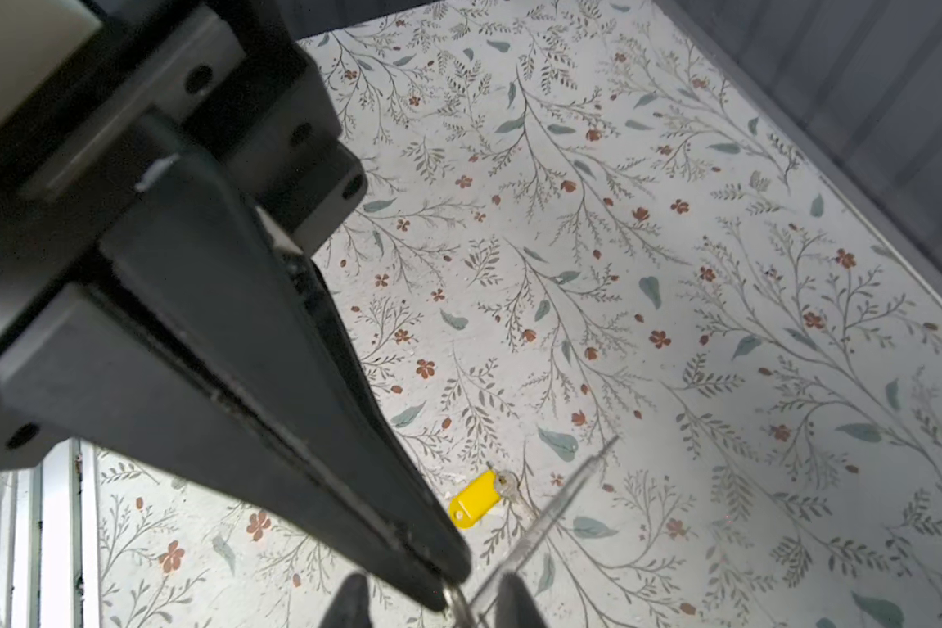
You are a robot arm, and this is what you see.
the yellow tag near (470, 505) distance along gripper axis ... 9.3 inches
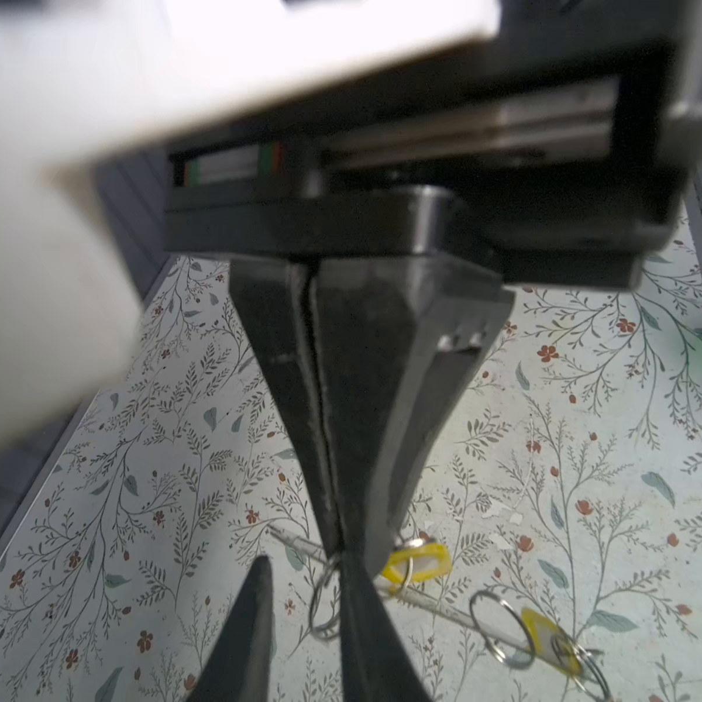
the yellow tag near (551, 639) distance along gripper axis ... 4.2 inches
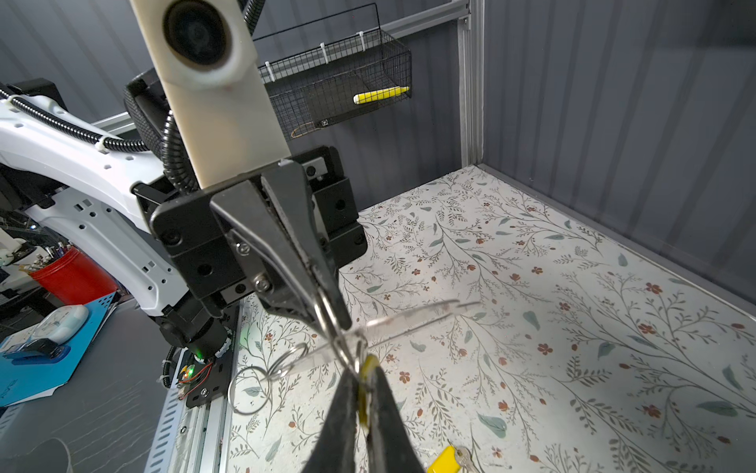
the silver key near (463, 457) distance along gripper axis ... 4.0 inches
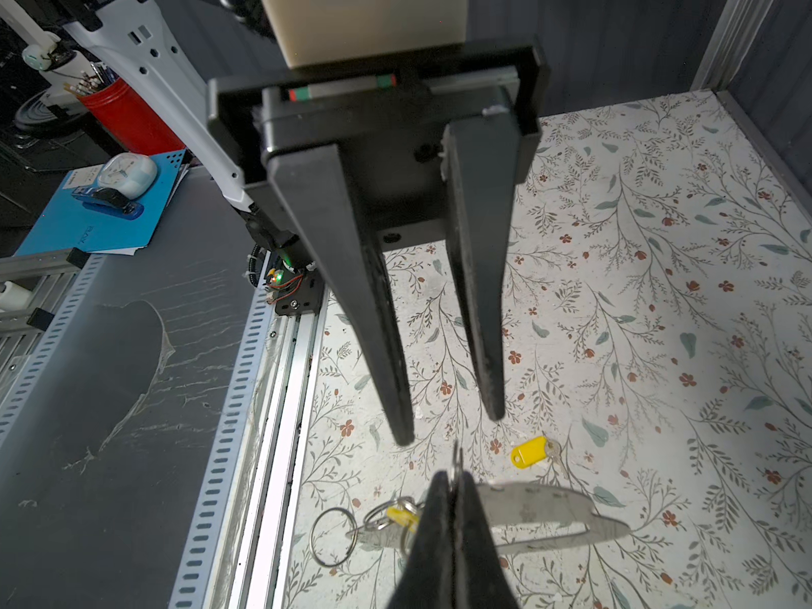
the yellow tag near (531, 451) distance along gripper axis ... 8.2 inches
